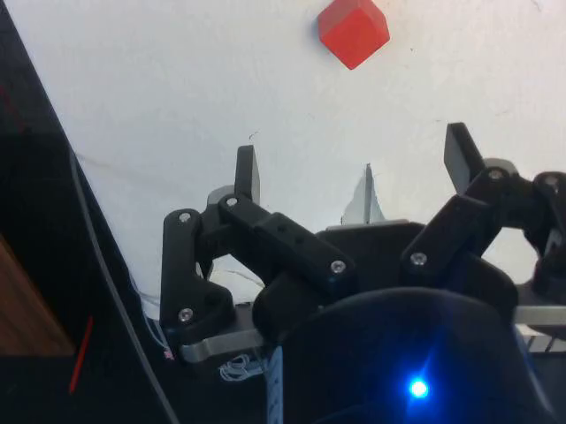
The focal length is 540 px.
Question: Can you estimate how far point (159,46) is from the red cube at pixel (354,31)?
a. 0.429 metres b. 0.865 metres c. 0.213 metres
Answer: c

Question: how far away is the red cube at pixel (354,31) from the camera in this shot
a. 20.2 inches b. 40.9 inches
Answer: a

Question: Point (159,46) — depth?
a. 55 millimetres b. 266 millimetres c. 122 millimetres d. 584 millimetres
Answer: d

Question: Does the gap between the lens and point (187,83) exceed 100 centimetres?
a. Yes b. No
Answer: b

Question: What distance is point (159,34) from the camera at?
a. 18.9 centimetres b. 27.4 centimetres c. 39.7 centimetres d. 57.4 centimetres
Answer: d

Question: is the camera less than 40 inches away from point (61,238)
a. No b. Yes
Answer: a

